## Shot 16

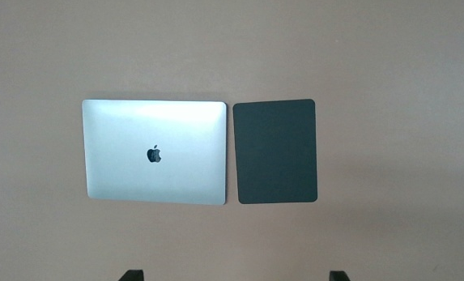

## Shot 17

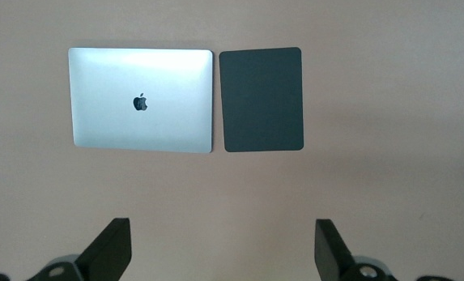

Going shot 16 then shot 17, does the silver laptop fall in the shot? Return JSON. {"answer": "no"}
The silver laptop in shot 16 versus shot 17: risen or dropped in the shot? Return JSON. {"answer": "dropped"}
